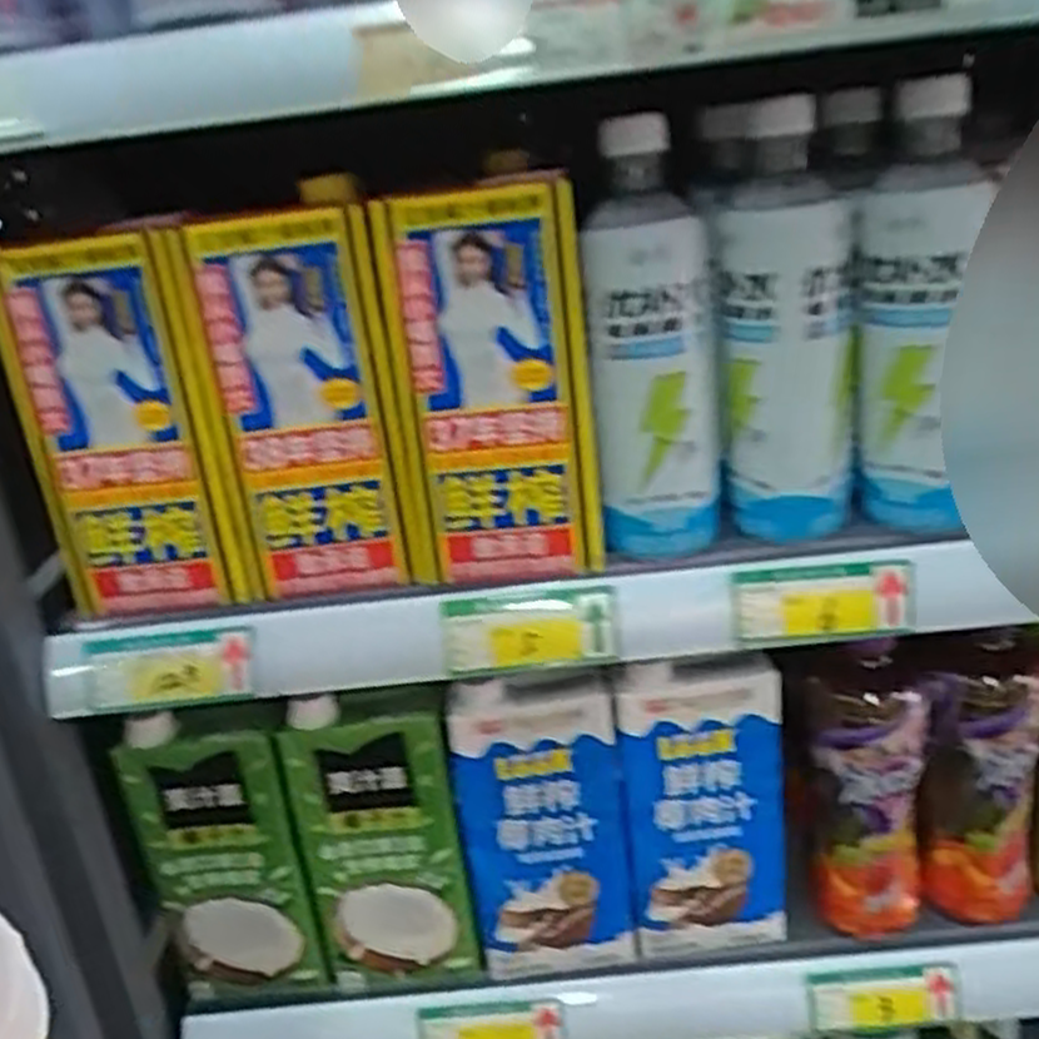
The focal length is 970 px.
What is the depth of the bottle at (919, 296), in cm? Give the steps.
Edge pixels: (939, 76), (894, 530)
Physical size ≈ 22.2 cm
Size in the image = √((939 - 894)² + (530 - 76)²) = 456 px
Depth = focal length × physical size / size in the image = 970 × 22.2 / 456 = 47.2 cm
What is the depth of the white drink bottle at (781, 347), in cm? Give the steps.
Edge pixels: (784, 95), (781, 543)
Physical size ≈ 22.7 cm
Size in the image = √((784 - 781)² + (543 - 95)²) = 448 px
Depth = focal length × physical size / size in the image = 970 × 22.7 / 448 = 49.1 cm
